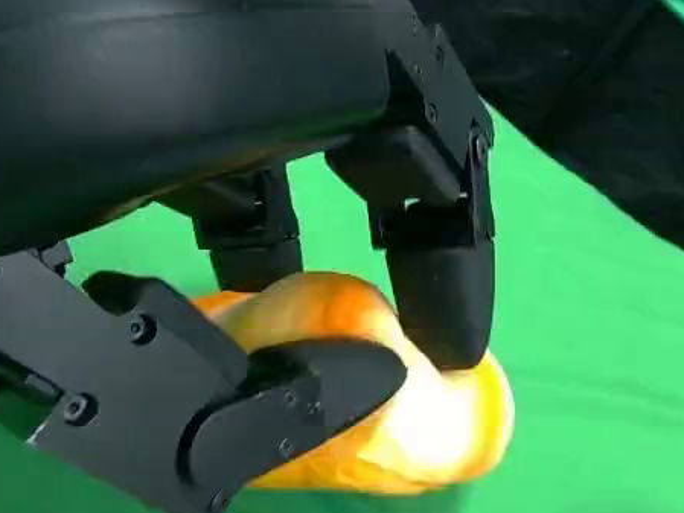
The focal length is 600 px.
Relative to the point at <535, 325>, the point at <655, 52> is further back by 0.352 meters.
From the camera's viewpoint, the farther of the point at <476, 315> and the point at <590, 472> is the point at <590, 472>.
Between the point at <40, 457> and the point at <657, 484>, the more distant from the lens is the point at <657, 484>.
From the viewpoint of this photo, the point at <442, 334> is 0.140 meters away.
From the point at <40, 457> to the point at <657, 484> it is 0.232 meters.
